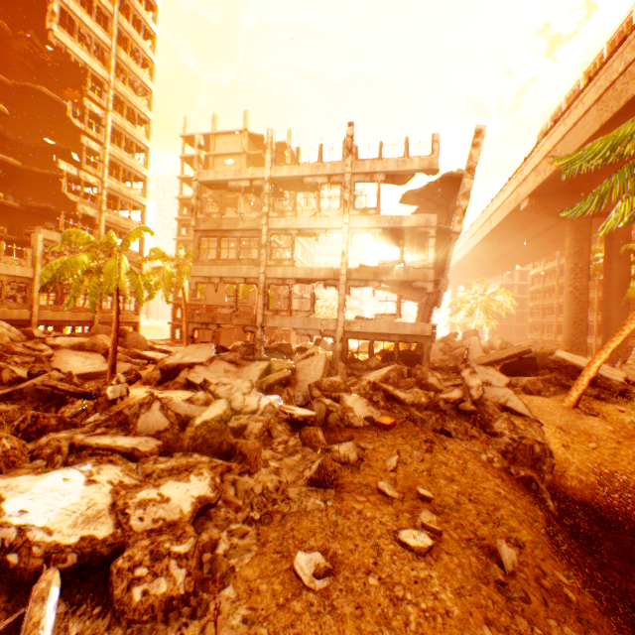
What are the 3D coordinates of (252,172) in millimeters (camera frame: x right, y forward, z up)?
(-4081, 19938, 9128)

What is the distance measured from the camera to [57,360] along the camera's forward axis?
19094 millimetres

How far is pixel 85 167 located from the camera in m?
26.4

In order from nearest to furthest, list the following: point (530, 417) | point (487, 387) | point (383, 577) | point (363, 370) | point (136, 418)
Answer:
point (383, 577), point (136, 418), point (530, 417), point (487, 387), point (363, 370)

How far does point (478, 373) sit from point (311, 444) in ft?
30.9

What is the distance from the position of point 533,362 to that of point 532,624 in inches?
623

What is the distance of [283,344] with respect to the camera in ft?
79.8

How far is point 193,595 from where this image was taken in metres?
3.89

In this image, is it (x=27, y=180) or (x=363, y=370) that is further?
(x=27, y=180)

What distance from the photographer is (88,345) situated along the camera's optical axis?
829 inches

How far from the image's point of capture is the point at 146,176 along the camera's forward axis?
32688mm

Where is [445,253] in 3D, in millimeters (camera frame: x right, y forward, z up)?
(7841, 19375, 3905)

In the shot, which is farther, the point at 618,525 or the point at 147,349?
the point at 147,349

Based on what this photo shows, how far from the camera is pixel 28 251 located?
22.5 metres

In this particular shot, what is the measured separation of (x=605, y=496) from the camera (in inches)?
368

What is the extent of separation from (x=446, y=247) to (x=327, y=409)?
13.9 m

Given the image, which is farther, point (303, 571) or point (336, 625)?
point (303, 571)

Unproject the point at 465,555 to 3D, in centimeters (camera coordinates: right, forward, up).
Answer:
(233, 499, -374)

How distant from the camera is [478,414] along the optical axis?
10.7 m

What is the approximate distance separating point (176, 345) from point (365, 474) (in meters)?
35.3

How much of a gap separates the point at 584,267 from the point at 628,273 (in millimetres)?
3183

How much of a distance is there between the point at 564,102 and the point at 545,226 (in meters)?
32.6

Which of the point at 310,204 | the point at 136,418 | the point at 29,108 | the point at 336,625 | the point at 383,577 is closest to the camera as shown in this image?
the point at 336,625
